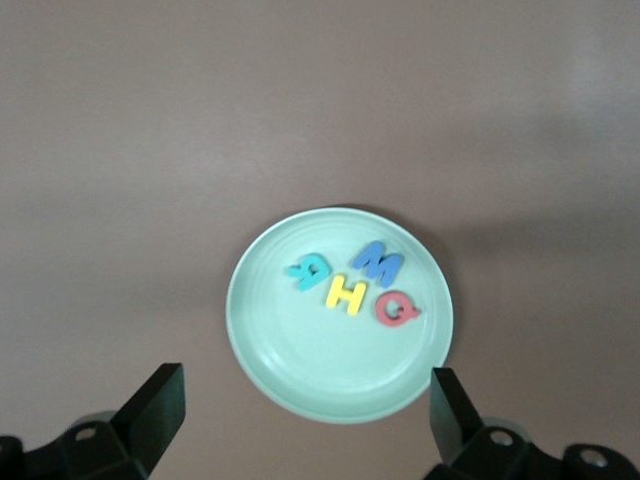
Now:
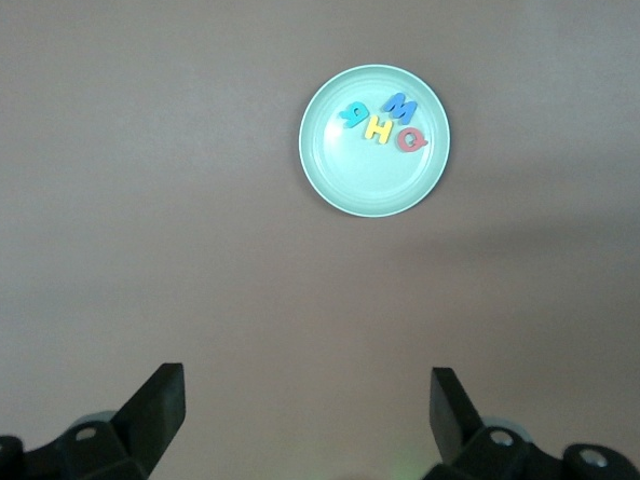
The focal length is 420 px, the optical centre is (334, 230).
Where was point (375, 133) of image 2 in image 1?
[340, 300]
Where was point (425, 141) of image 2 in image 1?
[417, 310]
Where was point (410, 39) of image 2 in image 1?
[391, 160]
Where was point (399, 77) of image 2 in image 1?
[373, 222]
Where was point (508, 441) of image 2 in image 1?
on the gripper
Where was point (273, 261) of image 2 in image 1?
[207, 463]
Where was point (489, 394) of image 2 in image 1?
out of view
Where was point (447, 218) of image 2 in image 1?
hidden
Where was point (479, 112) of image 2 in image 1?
[501, 266]
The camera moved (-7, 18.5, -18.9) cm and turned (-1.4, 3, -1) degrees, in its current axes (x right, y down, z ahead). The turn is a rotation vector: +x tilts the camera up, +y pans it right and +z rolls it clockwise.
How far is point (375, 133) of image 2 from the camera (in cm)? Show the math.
Same point in image 1: (340, 300)
Lens distortion: small
Without the rotation = (340, 300) rotated by (1.4, -3, 1) degrees = (317, 289)
Disparity in y = 289 - 133 = 156 px
Pixels from centre = 289 - 230 = 59 px
Depth = (focal length × move down - pixels from centre × move ahead) / disparity = (420 × 18.5 - 59 × (-18.9)) / 156 = (7770 - (-1115.1)) / 156 = 8885.1 / 156 = 57.0 cm
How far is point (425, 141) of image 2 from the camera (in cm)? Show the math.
Same point in image 1: (417, 310)
Lens distortion: small
Without the rotation = (417, 310) rotated by (1.4, -3, 1) degrees = (393, 300)
Disparity in y = 300 - 141 = 159 px
Pixels from centre = 300 - 230 = 70 px
Depth = (focal length × move down - pixels from centre × move ahead) / disparity = (420 × 18.5 - 70 × (-18.9)) / 159 = (7770 - (-1323)) / 159 = 9093 / 159 = 57.2 cm
